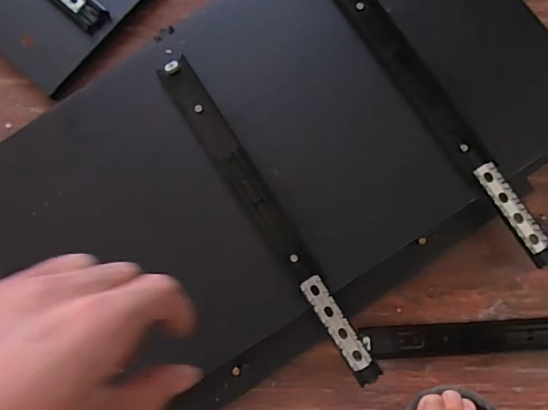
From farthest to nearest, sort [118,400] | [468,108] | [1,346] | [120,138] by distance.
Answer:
1. [120,138]
2. [468,108]
3. [118,400]
4. [1,346]

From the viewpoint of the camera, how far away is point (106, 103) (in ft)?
1.739

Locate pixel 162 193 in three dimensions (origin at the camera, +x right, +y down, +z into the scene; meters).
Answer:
(-0.143, -0.015, 0.586)

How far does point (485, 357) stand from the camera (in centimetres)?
50.1

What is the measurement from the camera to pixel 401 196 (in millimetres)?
481

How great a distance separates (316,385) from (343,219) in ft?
0.610

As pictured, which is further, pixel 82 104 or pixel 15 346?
pixel 82 104

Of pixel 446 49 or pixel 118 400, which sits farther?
pixel 446 49

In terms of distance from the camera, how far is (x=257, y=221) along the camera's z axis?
0.476 m

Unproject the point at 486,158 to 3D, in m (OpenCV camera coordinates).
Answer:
(0.219, -0.048, 0.473)

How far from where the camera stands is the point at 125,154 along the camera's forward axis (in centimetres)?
55.1

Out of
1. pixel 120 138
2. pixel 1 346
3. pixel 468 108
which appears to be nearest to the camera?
pixel 1 346

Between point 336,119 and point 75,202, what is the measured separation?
0.301 m

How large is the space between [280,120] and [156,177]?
7.34 inches

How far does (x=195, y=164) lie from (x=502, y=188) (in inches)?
14.70

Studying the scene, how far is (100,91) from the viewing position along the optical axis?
0.524 m

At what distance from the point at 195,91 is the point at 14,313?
1.160 ft

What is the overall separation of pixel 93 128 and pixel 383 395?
439mm

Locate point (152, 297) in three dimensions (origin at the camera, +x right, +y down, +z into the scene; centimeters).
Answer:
(-5.8, 4.4, 22.1)

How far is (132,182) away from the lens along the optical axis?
55.8 centimetres

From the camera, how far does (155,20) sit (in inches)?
22.17

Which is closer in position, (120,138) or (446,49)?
(446,49)

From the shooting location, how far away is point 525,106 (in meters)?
0.479
